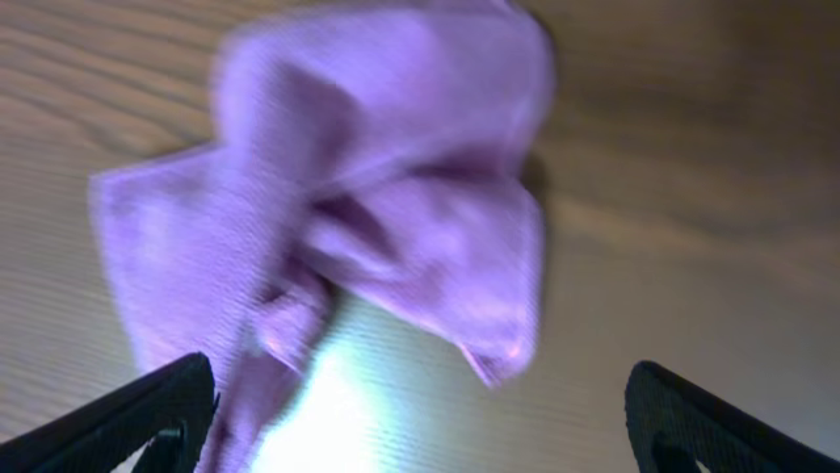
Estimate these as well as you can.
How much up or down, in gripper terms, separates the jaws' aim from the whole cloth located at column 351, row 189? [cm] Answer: up 0.8
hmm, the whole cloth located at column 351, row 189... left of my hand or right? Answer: left
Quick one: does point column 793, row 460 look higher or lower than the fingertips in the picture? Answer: lower
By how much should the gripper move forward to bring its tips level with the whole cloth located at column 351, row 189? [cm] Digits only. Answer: 11.6
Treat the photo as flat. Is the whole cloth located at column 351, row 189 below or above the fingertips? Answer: above
